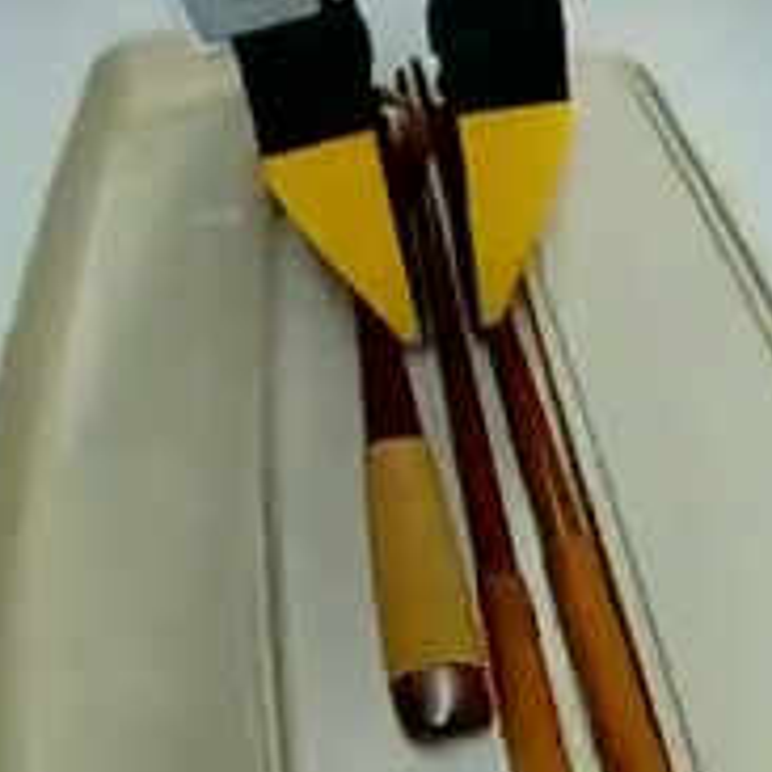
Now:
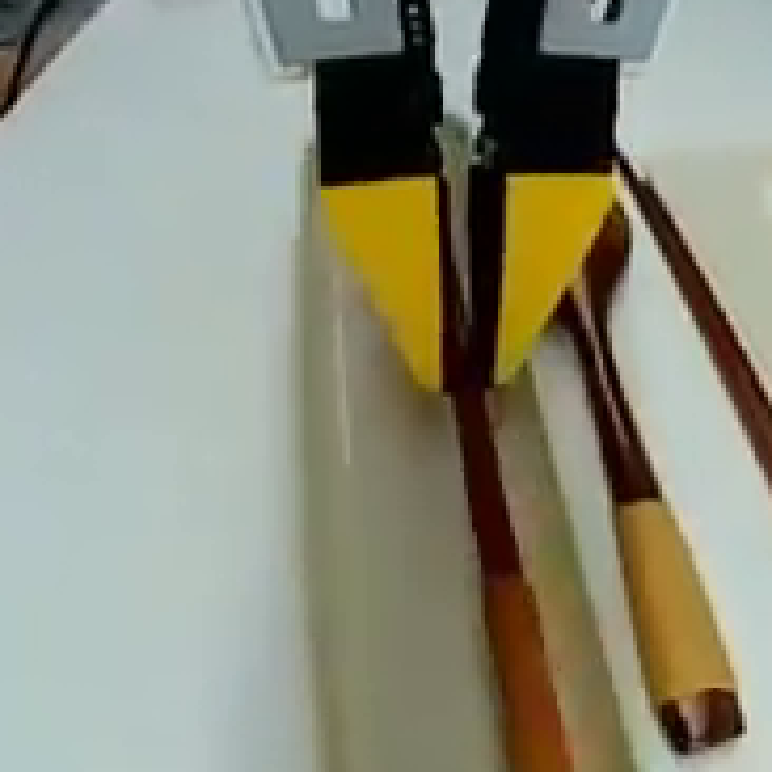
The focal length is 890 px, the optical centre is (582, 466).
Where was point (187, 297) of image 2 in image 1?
out of view
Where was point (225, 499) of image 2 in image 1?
out of view
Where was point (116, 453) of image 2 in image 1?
out of view
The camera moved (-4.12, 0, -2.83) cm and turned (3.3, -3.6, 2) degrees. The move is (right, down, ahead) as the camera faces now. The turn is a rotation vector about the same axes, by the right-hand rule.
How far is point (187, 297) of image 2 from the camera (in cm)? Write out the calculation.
Same point in image 1: out of view, so can't triangulate
Depth ≈ 23.4 cm
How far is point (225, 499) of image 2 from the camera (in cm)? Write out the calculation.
Same point in image 1: out of view, so can't triangulate
Depth ≈ 19.0 cm
